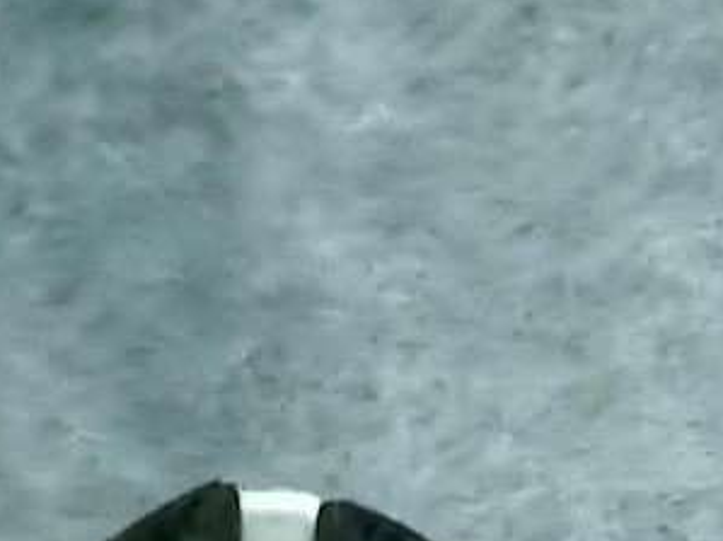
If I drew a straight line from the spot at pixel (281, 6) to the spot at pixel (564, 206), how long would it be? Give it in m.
about 0.048 m
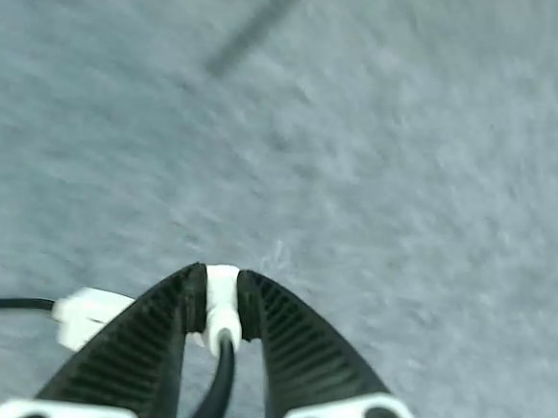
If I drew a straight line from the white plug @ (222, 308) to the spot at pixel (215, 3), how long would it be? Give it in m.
about 0.185 m
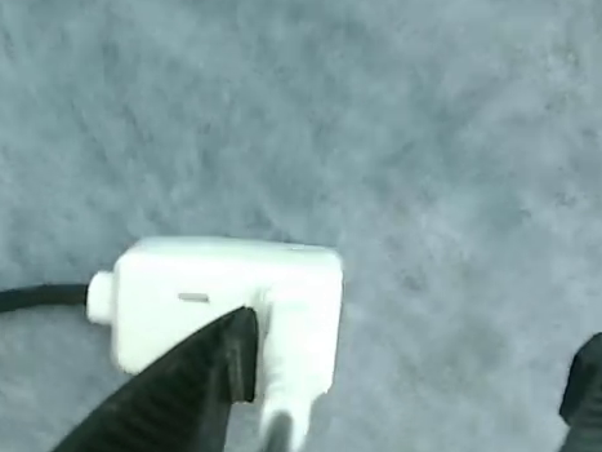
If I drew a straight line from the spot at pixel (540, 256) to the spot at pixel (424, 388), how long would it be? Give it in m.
about 0.048 m
